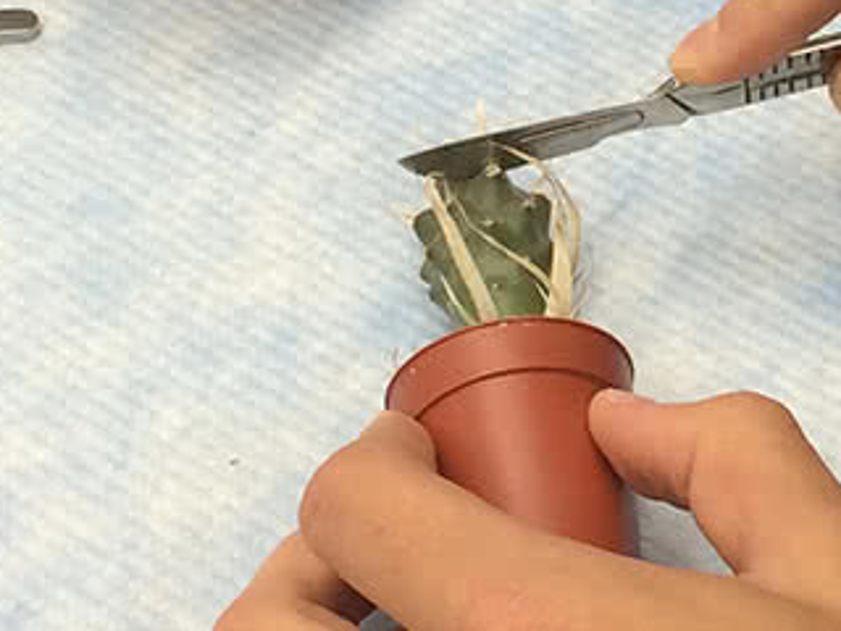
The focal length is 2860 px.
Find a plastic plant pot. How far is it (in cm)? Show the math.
Pixel: (526, 421)
Edge pixels: (442, 337), (637, 553)
Size in pixels = sqrt((637 - 442)^2 + (553 - 337)^2) = 291 px
Physical size: about 5.2 cm
Distance = focal length * physical size / size in pixels = 2860 * 5.2 / 291 = 51.1 cm
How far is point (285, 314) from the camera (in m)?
0.575
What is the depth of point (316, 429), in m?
0.560
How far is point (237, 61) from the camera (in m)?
0.615
